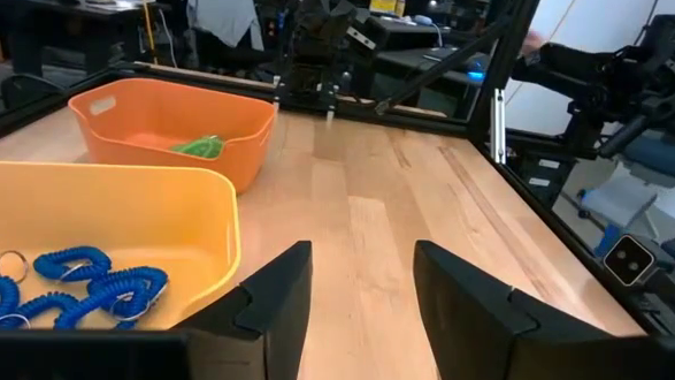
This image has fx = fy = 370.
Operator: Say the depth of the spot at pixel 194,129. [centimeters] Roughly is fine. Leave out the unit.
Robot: 51
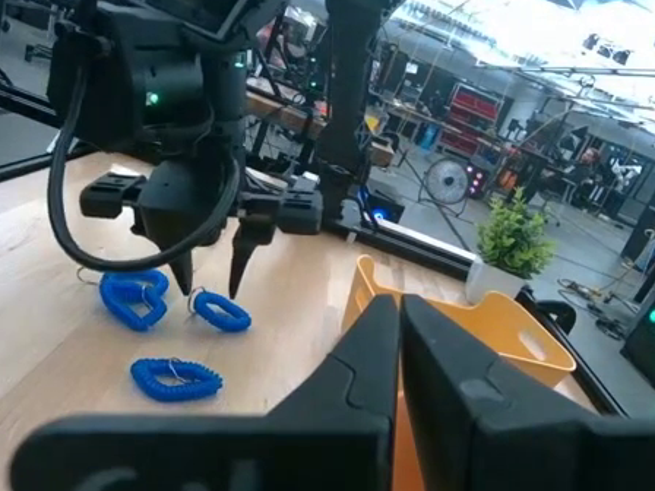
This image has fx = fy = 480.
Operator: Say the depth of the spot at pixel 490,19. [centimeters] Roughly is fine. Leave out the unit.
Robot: 440
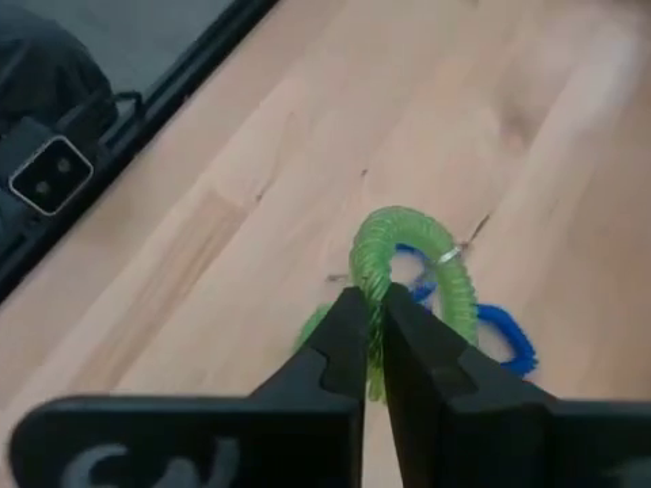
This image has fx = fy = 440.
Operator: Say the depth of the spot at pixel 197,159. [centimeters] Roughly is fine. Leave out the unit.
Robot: 32
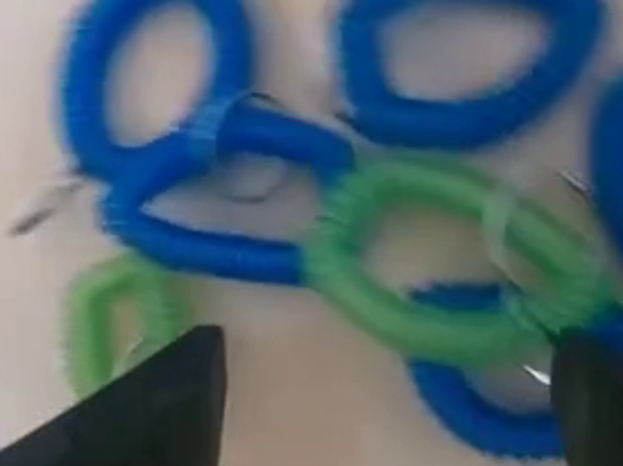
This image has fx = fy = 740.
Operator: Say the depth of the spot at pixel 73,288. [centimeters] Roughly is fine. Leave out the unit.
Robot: 18
